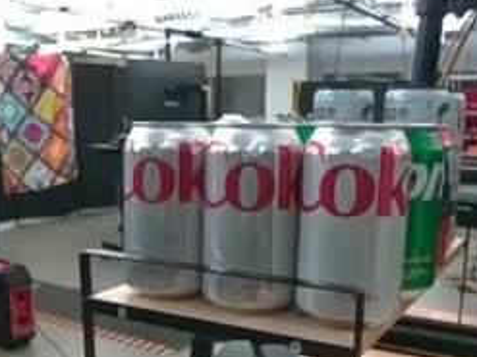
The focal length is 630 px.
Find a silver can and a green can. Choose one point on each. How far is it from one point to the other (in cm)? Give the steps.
Silver can: at (338, 103), depth ~ 58.6 cm
Green can: at (429, 174), depth ~ 42.7 cm
Gap in the image plane ~ 9.3 cm
Depth gap = 58.6 - 42.7 = 15.9 cm
Total distance = sqrt(gap in the image plane**2 + depth gap**2) = sqrt(9.3**2 + 15.9**2) = 18.4 cm
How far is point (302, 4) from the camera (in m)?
4.98
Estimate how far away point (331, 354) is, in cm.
35.8
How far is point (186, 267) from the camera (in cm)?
41.7
